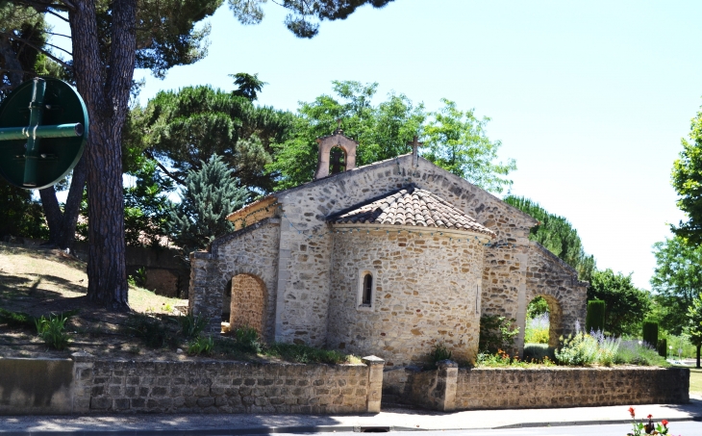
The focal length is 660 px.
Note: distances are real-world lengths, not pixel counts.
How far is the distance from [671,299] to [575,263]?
798 inches

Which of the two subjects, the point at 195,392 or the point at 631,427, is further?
the point at 631,427

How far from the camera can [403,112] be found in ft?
115

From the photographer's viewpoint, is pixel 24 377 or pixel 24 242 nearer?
pixel 24 377

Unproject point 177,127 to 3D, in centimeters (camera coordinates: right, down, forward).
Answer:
(-988, -514, 3778)

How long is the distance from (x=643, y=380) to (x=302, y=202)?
38.9 feet

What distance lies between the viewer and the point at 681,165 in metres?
23.7

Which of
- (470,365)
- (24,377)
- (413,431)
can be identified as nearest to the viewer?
(24,377)

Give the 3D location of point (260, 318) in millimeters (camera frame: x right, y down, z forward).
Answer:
(-2837, 3123, 20734)

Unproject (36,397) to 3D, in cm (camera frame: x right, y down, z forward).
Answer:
(-547, 312, 1153)

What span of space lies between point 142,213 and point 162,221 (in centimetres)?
191

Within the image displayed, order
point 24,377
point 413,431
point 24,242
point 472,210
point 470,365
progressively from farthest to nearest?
point 24,242
point 472,210
point 470,365
point 413,431
point 24,377

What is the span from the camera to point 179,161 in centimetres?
3856

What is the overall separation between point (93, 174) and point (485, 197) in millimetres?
11854

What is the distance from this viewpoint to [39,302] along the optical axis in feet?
57.9

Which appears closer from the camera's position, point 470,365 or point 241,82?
point 470,365

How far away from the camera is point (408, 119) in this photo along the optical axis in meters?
35.0

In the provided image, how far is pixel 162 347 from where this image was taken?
44.5 feet

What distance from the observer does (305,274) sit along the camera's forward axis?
19.2m

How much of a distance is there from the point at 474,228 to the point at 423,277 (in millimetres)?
2034

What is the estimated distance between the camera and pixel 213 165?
3028cm

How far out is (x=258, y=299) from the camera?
21.0 m

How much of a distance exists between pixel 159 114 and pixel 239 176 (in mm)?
5960
